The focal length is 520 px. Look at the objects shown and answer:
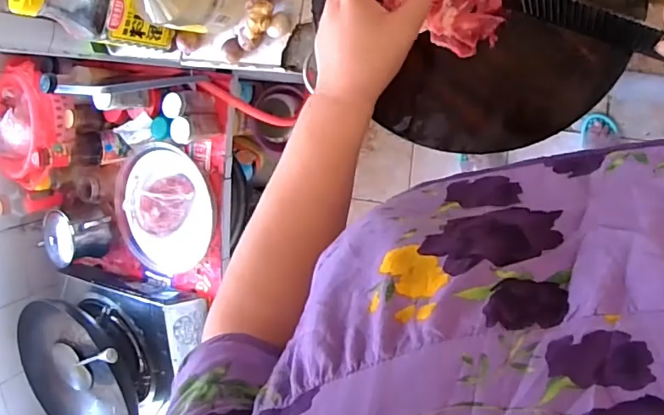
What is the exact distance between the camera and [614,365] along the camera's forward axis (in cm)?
17.5

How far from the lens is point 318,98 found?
1.248 feet

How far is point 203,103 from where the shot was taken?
0.919m

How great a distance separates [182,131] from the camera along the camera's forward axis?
848 mm

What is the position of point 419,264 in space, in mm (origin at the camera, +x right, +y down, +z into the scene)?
(41, 27, 243)

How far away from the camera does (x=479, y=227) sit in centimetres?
25.0

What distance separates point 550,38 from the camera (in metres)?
0.412

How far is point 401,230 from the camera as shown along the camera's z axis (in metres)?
0.267

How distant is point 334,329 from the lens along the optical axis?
24.4cm

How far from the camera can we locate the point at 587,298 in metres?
0.197
